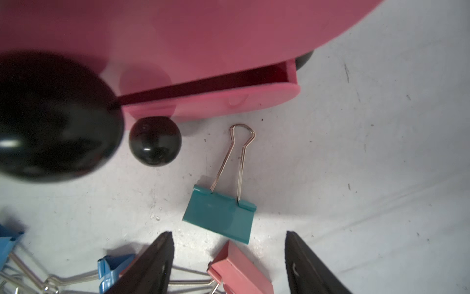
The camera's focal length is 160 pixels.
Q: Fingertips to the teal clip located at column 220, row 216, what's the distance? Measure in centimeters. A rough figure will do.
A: About 3 centimeters
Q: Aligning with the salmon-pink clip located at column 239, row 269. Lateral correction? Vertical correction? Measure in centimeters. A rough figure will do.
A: 1 centimeter right, 4 centimeters down
